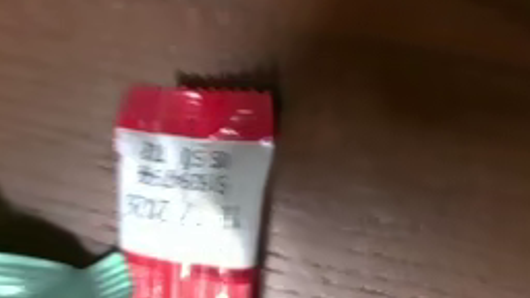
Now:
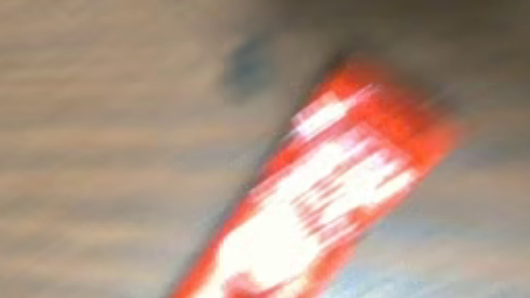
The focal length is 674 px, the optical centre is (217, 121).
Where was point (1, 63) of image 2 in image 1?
out of view
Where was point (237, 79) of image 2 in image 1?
out of view
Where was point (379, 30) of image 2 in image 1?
out of view
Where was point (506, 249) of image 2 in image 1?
out of view
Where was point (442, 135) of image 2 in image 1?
out of view
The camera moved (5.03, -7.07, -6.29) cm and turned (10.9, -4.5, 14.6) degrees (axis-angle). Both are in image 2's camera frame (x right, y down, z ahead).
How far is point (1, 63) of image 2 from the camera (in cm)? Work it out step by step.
In image 1: out of view, so can't triangulate
Depth by eye ≈ 20.7 cm
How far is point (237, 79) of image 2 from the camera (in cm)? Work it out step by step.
In image 1: out of view, so can't triangulate
Depth by eye ≈ 18.7 cm
